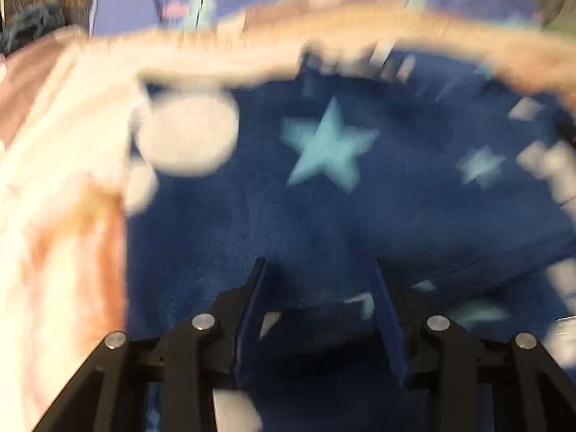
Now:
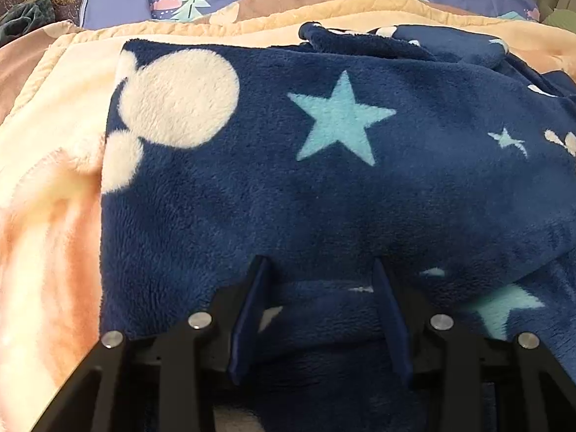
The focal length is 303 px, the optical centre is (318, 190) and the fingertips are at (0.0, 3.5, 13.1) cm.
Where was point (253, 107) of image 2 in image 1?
[252, 133]
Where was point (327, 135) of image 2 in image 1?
[317, 159]
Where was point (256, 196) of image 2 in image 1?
[255, 214]
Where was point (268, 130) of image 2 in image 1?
[264, 154]
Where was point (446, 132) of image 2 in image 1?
[425, 158]
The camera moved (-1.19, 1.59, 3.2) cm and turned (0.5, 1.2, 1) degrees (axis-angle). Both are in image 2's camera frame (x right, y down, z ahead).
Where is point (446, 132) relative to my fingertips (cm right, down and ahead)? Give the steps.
Match in image 1: (425, 158)
Lens distortion: too large to triangulate
Estimated depth: about 14.6 cm
Right of the camera: about 6.7 cm
Down from the camera: about -3.0 cm
From the fingertips = (right, down, depth) - fingertips = (6.7, -3.0, 14.6) - (0.0, 3.5, 13.1) = (6.7, -6.5, 1.5) cm
Would closing now pinch that exact spot? no
